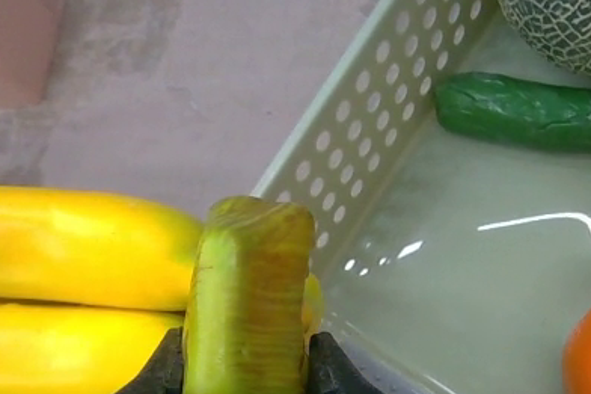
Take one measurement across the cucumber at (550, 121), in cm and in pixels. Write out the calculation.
Physical size ≈ 2.7 cm
Endpoints: (547, 150), (556, 86)
Size in pixels = √((556 - 547)² + (150 - 86)²) = 65 px
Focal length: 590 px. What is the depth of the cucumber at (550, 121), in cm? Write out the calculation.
Distance from the camera = focal length · physical size / size in pixels = 590 · 2.7 / 65 = 24.5 cm
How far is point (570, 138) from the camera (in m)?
0.250
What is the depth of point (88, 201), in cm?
17.2
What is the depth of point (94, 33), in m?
0.424
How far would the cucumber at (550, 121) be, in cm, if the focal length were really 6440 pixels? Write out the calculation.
Distance from the camera = focal length · physical size / size in pixels = 6440 · 2.7 / 65 = 267.5 cm
